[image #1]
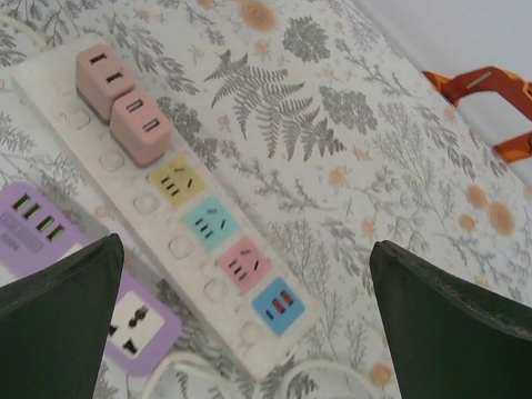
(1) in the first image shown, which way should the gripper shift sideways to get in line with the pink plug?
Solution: left
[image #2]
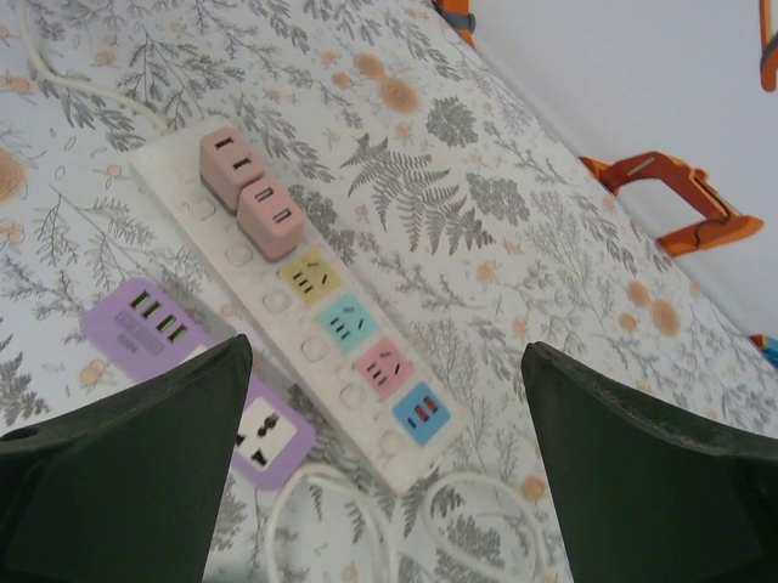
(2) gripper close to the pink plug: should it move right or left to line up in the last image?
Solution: left
